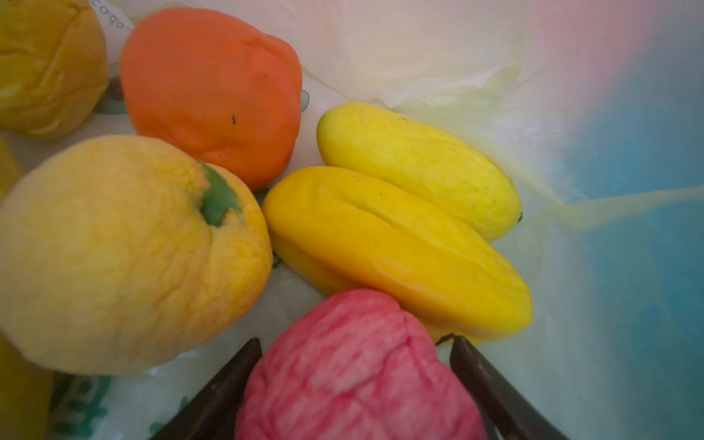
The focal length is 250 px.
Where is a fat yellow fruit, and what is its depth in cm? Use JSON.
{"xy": [370, 141], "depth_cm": 11.8}
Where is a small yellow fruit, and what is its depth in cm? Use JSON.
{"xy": [125, 281], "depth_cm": 5.7}
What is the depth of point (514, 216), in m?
0.119
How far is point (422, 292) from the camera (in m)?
0.088
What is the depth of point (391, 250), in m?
0.092
